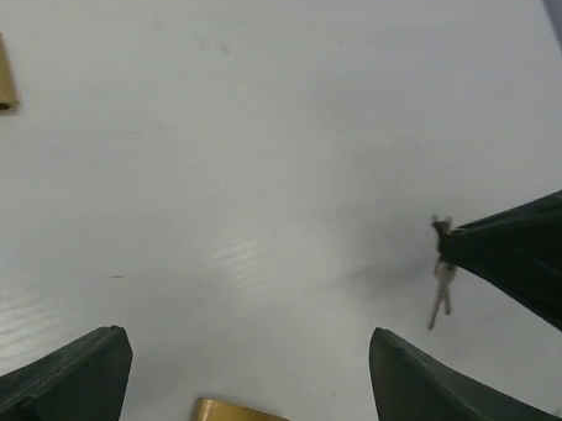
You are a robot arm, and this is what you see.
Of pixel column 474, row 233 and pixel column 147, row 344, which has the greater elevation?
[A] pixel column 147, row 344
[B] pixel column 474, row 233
B
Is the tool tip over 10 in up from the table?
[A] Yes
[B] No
B
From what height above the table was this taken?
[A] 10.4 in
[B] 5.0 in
A
